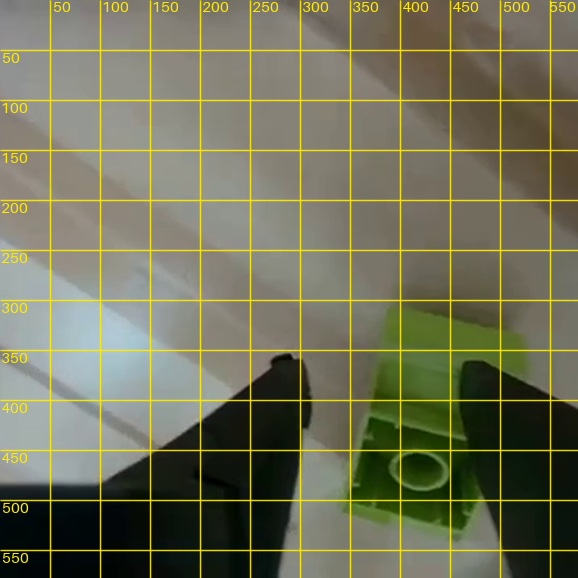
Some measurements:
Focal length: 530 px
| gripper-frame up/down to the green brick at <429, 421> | 10 mm down |
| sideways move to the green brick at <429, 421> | 10 mm right |
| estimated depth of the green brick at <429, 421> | 112 mm |
